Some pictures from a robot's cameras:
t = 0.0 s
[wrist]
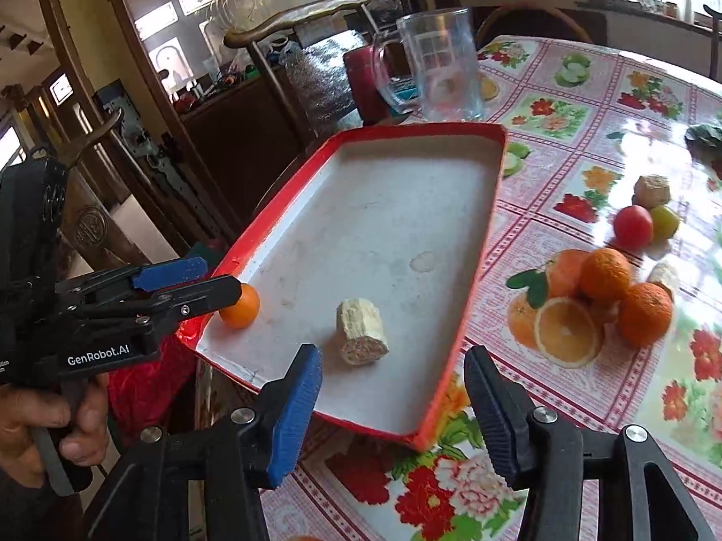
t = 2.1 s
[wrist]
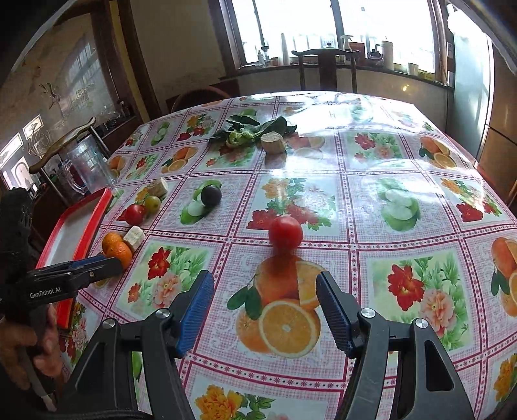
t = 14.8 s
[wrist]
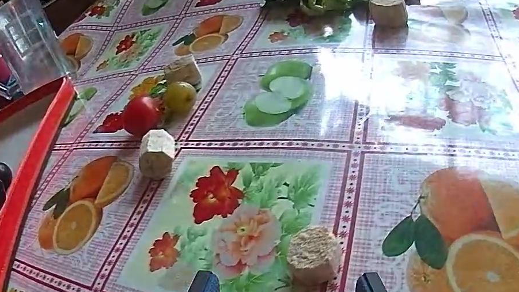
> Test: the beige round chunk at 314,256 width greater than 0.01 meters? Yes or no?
Yes.
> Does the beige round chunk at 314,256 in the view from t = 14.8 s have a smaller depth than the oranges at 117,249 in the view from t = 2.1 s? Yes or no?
Yes.
